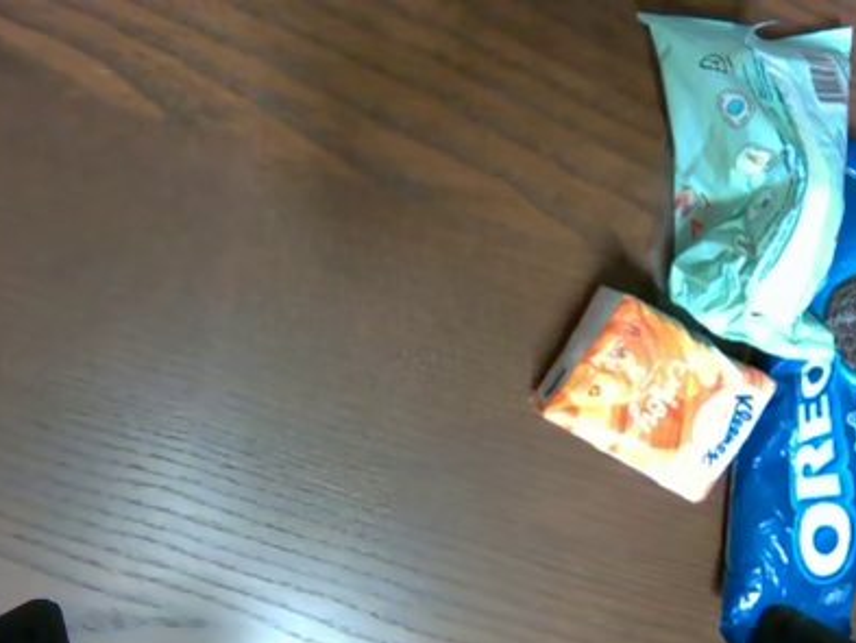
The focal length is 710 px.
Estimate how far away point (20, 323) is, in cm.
25.7
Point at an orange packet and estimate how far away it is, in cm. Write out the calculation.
Position in the image: (645, 391)
Endpoints: (567, 344), (738, 444)
Size in the image = sqrt((738 - 567)^2 + (444 - 344)^2) = 198 px
Actual size ≈ 7.2 cm
Depth = focal length * actual size / size in the image = 710 * 7.2 / 198 = 25.8 cm
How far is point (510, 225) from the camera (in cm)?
26.6
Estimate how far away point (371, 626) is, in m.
0.29
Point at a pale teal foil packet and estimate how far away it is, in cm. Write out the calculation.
Position in the image: (756, 90)
Endpoints: (675, 184), (842, 192)
Size in the image = sqrt((842 - 675)^2 + (192 - 184)^2) = 167 px
Actual size ≈ 5.5 cm
Depth = focal length * actual size / size in the image = 710 * 5.5 / 167 = 23.4 cm
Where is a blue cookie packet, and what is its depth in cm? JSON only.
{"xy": [815, 454], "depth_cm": 26.4}
